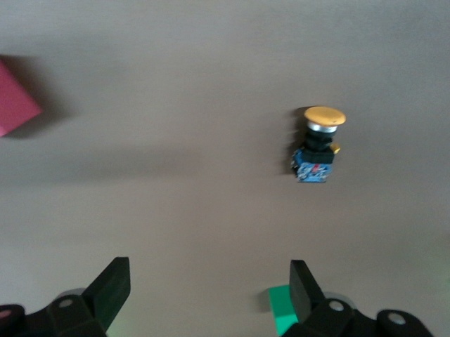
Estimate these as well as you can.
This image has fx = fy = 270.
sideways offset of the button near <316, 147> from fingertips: Right 102 mm.
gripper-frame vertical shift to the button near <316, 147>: Up 76 mm.
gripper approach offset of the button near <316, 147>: 123 mm.
